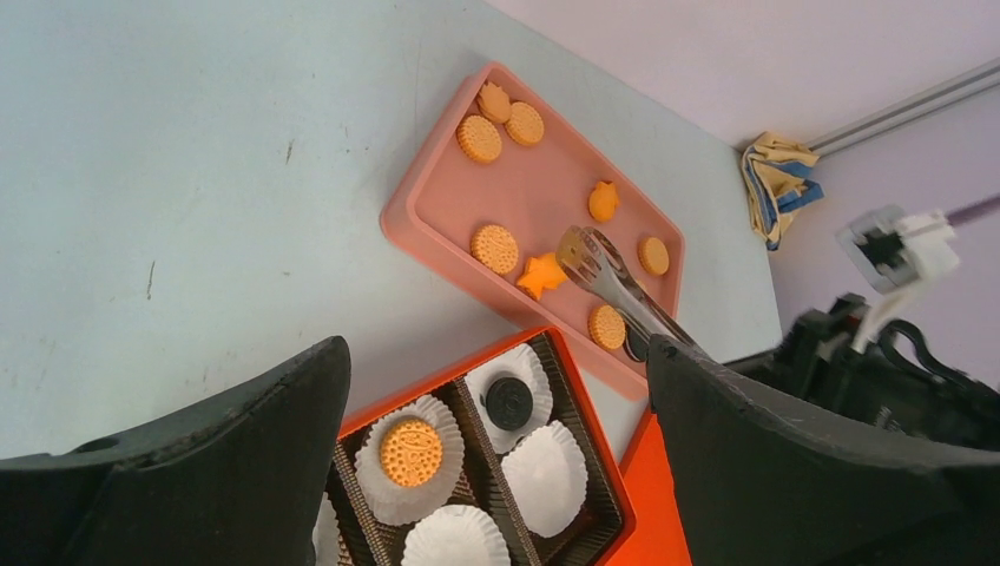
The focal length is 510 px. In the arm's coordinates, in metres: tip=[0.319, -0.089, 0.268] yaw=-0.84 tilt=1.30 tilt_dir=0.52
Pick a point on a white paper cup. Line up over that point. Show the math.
White paper cup: pixel (456, 537)
Going straight down, the gripper lands at: (276, 416)
Gap right in the picture: about 0.143 m
Gap up in the picture: about -0.084 m
Picture right, in the arm's axes = (cos(yaw), sin(yaw)) = (cos(-0.84), sin(-0.84)) = (0.667, -0.745)
Picture up, in the arm's axes = (-sin(yaw), cos(yaw)) = (0.745, 0.667)
Move = gap right * picture right + gap up * picture up = 0.143 * (0.667, -0.745) + (-0.084) * (0.745, 0.667) = (0.033, -0.163) m
New position = tip + move = (0.319, -0.089) + (0.033, -0.163) = (0.352, -0.252) m
Distance to move = sqrt(0.033^2 + (-0.163)^2) = 0.166 m
Lined up before the move (within 0.02 m)? 0.166 >= 0.02, so no
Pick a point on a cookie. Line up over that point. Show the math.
Cookie: pixel (410, 453)
Going straight down, the gripper lands at: (276, 416)
Gap right in the picture: about 0.097 m
Gap up in the picture: about -0.022 m
Picture right, in the arm's axes = (cos(yaw), sin(yaw)) = (cos(-0.84), sin(-0.84)) = (0.667, -0.745)
Picture up, in the arm's axes = (-sin(yaw), cos(yaw)) = (0.745, 0.667)
Move = gap right * picture right + gap up * picture up = 0.097 * (0.667, -0.745) + (-0.022) * (0.745, 0.667) = (0.048, -0.087) m
New position = tip + move = (0.319, -0.089) + (0.048, -0.087) = (0.367, -0.176) m
Distance to move = sqrt(0.048^2 + (-0.087)^2) = 0.099 m
Lined up before the move (within 0.02 m)? 0.099 >= 0.02, so no
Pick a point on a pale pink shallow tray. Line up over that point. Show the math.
Pale pink shallow tray: pixel (522, 193)
Going straight down, the gripper lands at: (276, 416)
Gap right in the picture: about 0.204 m
Gap up in the picture: about 0.232 m
Picture right, in the arm's axes = (cos(yaw), sin(yaw)) = (cos(-0.84), sin(-0.84)) = (0.667, -0.745)
Picture up, in the arm's axes = (-sin(yaw), cos(yaw)) = (0.745, 0.667)
Move = gap right * picture right + gap up * picture up = 0.204 * (0.667, -0.745) + 0.232 * (0.745, 0.667) = (0.309, 0.003) m
New position = tip + move = (0.319, -0.089) + (0.309, 0.003) = (0.628, -0.086) m
Distance to move = sqrt(0.309^2 + 0.003^2) = 0.309 m
Lined up before the move (within 0.02 m)? 0.309 >= 0.02, so no
